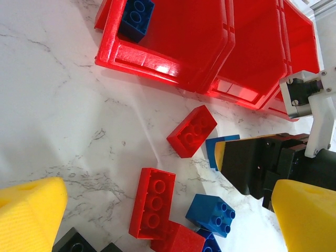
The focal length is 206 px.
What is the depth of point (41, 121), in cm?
17.6
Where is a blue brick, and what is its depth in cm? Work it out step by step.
Location: (210, 212)
Opposite edges: (190, 203), (231, 222)
Span in the image = √((231 - 190)² + (222 - 203)²) = 45 px
Actual span ≈ 4.9 cm
Distance = focal length · actual span / span in the image = 206 · 4.9 / 45 = 22.4 cm
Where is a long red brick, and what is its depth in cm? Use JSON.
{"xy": [152, 202], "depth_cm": 20.1}
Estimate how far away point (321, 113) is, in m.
0.169
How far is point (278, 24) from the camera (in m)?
0.294
